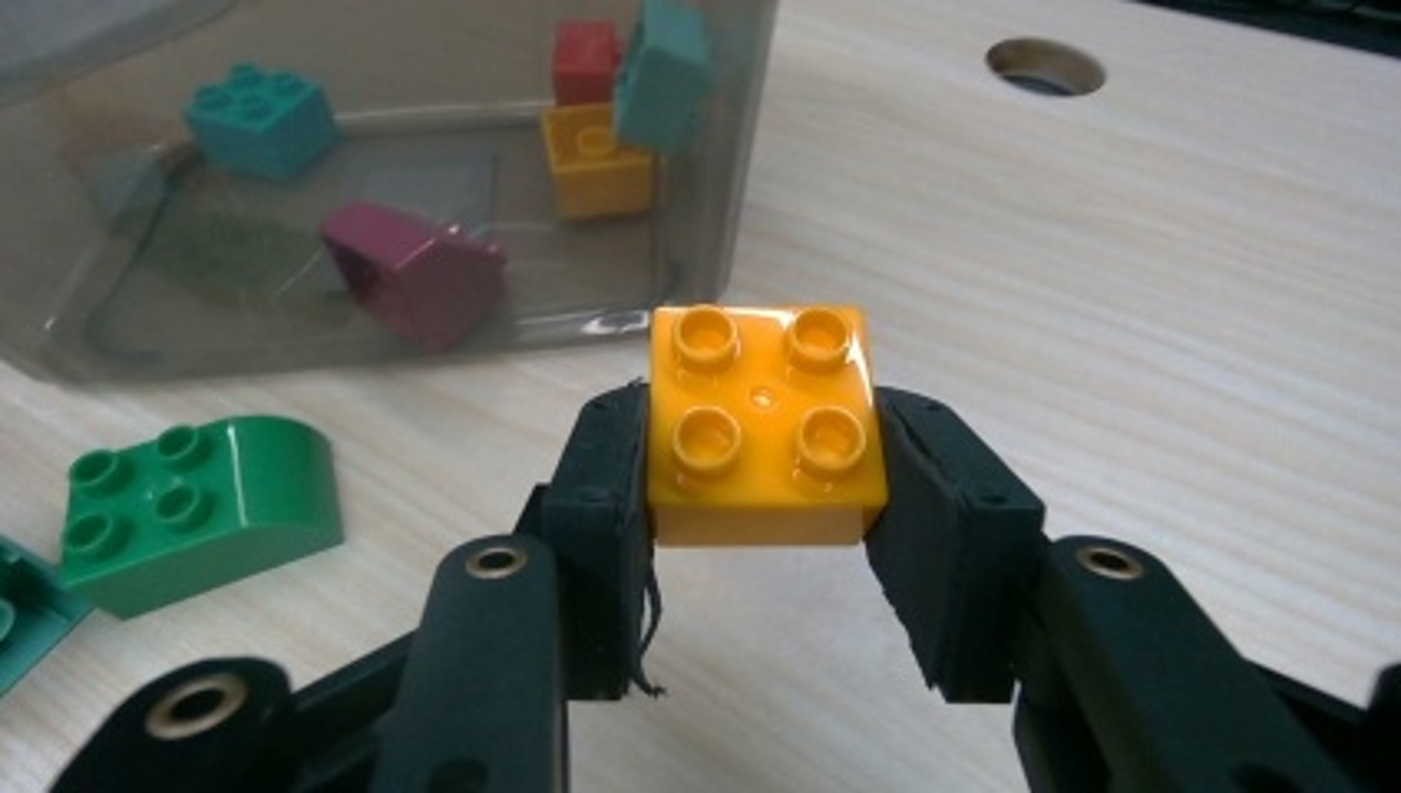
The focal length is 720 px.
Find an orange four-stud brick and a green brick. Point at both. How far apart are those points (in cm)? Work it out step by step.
Orange four-stud brick: pixel (761, 417), depth ≈ 9.5 cm
Green brick: pixel (199, 503), depth ≈ 14.8 cm
Gap in the image plane ≈ 11.4 cm
Depth gap = 14.8 - 9.5 = 5.3 cm
Total distance = sqrt(gap in the image plane^2 + depth gap^2) = sqrt(11.4^2 + 5.3^2) = 12.6 cm
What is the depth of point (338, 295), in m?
0.174
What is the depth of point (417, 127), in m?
0.137
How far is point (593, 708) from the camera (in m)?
0.147
